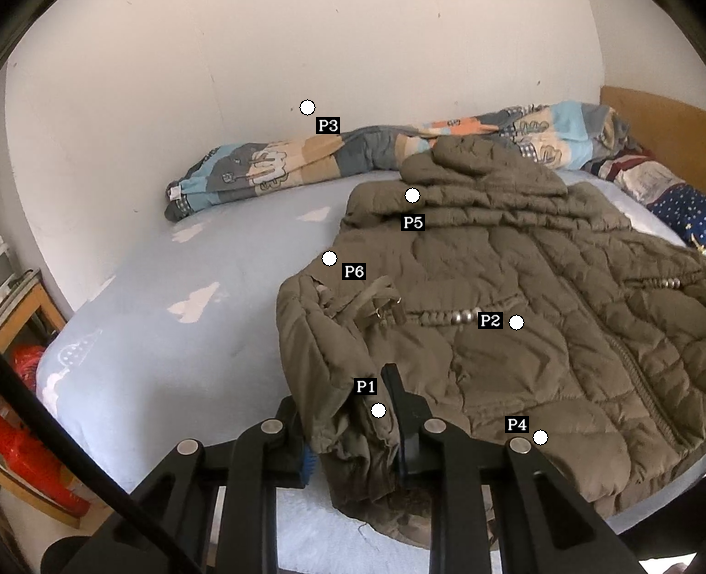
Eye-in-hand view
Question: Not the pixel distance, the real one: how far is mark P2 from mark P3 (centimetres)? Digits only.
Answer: 126.6

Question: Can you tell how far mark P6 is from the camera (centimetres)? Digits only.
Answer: 29.5

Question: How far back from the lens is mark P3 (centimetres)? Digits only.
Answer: 108.1

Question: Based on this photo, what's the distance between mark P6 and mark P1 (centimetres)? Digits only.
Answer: 22.9

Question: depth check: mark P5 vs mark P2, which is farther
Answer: mark P5

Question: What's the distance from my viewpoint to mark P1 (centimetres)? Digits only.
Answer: 7.8

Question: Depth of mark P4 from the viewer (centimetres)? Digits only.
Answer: 11.9

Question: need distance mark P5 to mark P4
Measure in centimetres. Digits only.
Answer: 32.7

